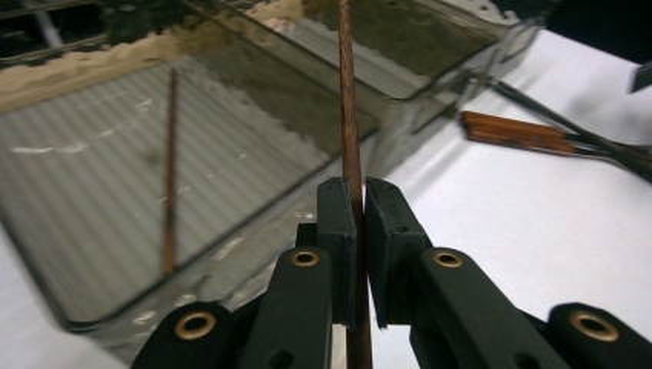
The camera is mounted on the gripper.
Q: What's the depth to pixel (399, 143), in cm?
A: around 23.3 centimetres
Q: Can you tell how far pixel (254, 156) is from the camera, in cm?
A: around 25.5 centimetres
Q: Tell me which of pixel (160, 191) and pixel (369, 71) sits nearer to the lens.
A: pixel (160, 191)
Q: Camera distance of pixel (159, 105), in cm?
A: around 28.0 centimetres
